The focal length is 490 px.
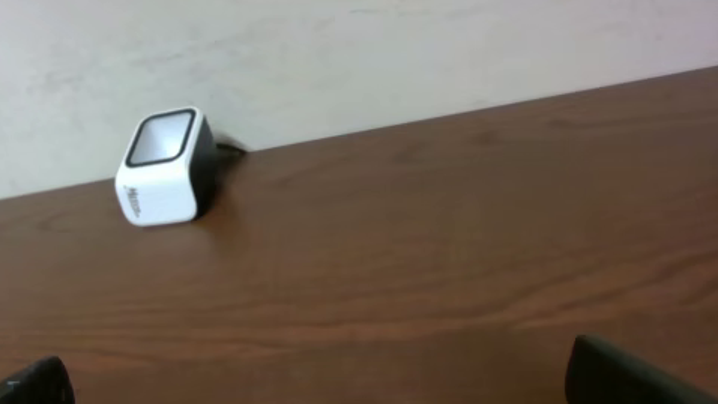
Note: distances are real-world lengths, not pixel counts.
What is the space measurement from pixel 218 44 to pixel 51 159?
303 mm

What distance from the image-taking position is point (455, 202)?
0.45 m

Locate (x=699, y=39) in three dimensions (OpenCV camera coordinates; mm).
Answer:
(362, -174, 565)

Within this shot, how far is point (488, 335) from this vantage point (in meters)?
0.31

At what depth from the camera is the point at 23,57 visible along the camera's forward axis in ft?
1.84

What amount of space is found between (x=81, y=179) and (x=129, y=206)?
225 mm

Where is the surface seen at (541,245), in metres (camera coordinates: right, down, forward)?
(0.134, 0.033, 0.376)

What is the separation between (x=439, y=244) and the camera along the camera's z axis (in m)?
0.40

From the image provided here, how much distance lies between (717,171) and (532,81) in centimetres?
22.1

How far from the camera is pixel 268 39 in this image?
55.2 cm

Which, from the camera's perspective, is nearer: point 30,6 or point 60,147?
point 30,6

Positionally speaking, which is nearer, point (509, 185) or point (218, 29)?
point (509, 185)

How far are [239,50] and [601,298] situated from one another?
1.455 ft

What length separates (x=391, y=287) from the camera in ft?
1.19

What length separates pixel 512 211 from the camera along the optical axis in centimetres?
41.9

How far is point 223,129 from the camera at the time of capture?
0.61 m

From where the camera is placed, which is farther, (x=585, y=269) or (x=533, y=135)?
(x=533, y=135)

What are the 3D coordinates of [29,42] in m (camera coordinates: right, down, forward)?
(-0.399, -0.194, 0.552)

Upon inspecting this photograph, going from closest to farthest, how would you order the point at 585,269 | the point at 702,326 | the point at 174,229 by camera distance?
1. the point at 702,326
2. the point at 585,269
3. the point at 174,229

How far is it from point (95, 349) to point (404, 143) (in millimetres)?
375

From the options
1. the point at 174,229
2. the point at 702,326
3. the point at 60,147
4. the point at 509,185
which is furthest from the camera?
the point at 60,147

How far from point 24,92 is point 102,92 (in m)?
0.11

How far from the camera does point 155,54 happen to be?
0.56 meters
